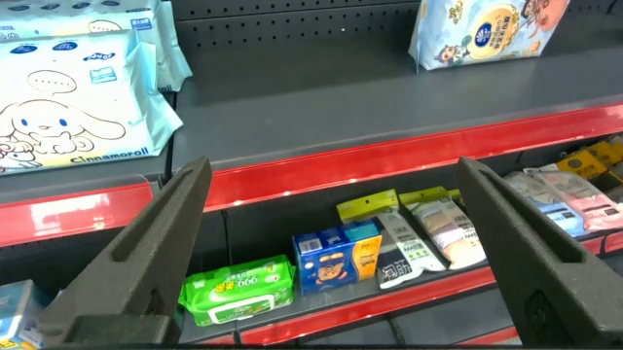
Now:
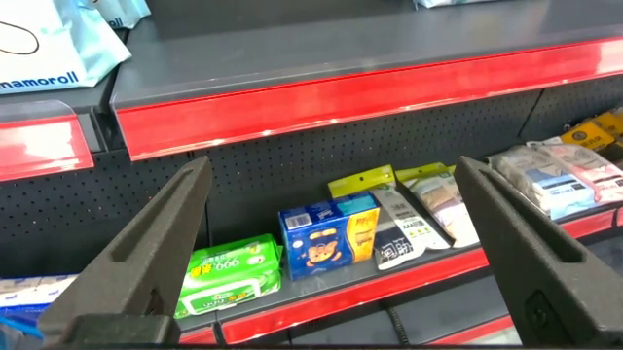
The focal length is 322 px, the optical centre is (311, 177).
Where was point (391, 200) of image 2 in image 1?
[394, 224]
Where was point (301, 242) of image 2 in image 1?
[312, 264]
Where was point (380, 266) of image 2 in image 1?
[381, 285]
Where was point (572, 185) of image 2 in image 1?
[563, 213]
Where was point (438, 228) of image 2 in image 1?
[436, 251]
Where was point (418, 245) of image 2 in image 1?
[416, 267]
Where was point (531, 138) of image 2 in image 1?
[528, 164]
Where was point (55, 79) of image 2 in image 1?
[132, 153]
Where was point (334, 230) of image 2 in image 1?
[341, 254]
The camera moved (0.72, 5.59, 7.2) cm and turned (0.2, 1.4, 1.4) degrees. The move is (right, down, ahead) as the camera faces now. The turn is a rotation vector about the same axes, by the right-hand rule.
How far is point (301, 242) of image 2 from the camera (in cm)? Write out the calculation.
In image 1: (312, 264)
Lens distortion: small
With the camera's turn undone = (312, 264) rotated by (-0.2, -1.4, -1.4) degrees = (306, 265)
Disparity in y = 265 - 242 = 23 px
Pixels from centre = 265 - 177 = 88 px
Depth = (focal length · move down - pixels from centre · move ahead) / disparity = (322 · 5.59 - 88 · 7.2) / 23 = (1799.98 - 633.6) / 23 = 1166.38 / 23 = 50.7 cm
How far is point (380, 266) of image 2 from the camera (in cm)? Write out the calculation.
In image 1: (381, 285)
Lens distortion: small
With the camera's turn undone = (381, 285) rotated by (-0.2, -1.4, -1.4) degrees = (375, 284)
Disparity in y = 284 - 266 = 18 px
Pixels from centre = 284 - 177 = 107 px
Depth = (focal length · move down - pixels from centre · move ahead) / disparity = (322 · 5.59 - 107 · 7.2) / 18 = (1799.98 - 770.4) / 18 = 1029.58 / 18 = 57.2 cm
